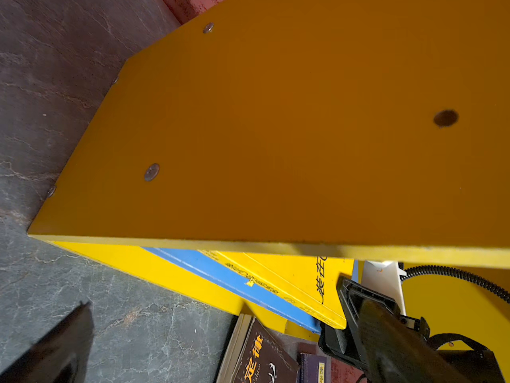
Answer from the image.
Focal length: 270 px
Query: What is the lateral distance, with direction, from the gripper tips to the yellow book located at (299, 279)?
(A) 6.0 cm to the left
(B) 6.0 cm to the right
Result: B
Query: I want to know how far the yellow book located at (299, 279) is from the camera.
(A) 42.9 cm
(B) 85.6 cm
(C) 170.8 cm
(D) 21.5 cm
Result: D
Query: How would the gripper need to translate, in its own coordinates, for its tips to touch the black book located at (257, 370)?
(A) 5.1 cm to the right; 36.3 cm down; 17.5 cm forward
(B) 5.1 cm to the left; 36.3 cm down; 17.5 cm forward
(C) 5.1 cm to the right; 36.3 cm up; 17.5 cm forward
(D) 5.1 cm to the left; 36.3 cm up; 17.5 cm forward
Result: A
